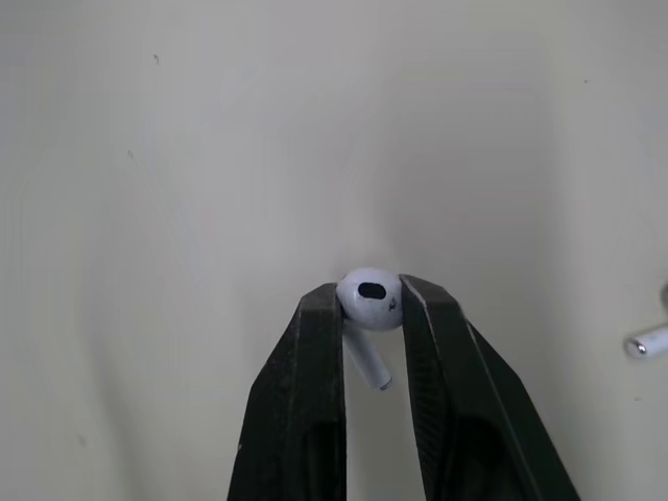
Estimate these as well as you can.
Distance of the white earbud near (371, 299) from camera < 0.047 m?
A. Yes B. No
B
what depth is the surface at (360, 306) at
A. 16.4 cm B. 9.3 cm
B
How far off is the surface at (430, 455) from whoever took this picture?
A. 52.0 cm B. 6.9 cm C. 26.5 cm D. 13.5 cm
B
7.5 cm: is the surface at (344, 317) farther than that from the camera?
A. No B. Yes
B
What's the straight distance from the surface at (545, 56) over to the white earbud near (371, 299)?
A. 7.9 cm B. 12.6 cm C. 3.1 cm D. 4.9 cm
A
